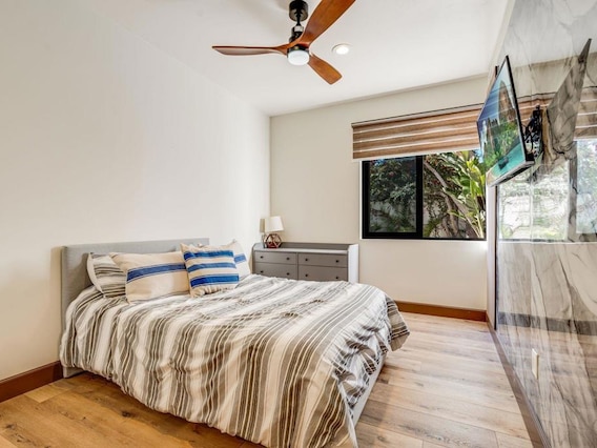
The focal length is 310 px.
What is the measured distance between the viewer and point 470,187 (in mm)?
3452

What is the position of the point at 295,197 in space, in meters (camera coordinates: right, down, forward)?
(-0.04, -0.39, 4.45)

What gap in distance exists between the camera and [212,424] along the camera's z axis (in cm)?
152

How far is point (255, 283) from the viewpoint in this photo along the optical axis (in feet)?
9.00

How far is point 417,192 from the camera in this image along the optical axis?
3.81 m

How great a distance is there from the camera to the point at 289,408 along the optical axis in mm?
1350

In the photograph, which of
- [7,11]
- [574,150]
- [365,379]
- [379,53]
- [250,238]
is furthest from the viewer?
[250,238]

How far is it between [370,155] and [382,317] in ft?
7.67

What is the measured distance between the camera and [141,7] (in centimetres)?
234

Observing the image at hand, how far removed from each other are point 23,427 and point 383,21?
3539 mm

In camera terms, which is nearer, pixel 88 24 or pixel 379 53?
pixel 88 24

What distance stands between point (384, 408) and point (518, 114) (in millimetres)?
1784

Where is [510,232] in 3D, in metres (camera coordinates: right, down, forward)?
(1.53, 0.07, 2.21)

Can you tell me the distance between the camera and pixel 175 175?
311 cm

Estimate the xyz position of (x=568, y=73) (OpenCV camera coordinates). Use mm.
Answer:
(1017, -569, 1150)

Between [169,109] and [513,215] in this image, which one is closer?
[513,215]

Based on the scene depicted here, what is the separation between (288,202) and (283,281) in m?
1.88

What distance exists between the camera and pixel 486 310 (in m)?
3.37

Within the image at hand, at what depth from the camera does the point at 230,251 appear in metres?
2.81

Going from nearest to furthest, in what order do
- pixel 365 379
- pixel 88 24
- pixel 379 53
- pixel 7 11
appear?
pixel 365 379 → pixel 7 11 → pixel 88 24 → pixel 379 53

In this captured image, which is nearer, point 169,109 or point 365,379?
point 365,379

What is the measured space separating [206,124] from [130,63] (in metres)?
0.95

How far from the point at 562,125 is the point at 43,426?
2.87m
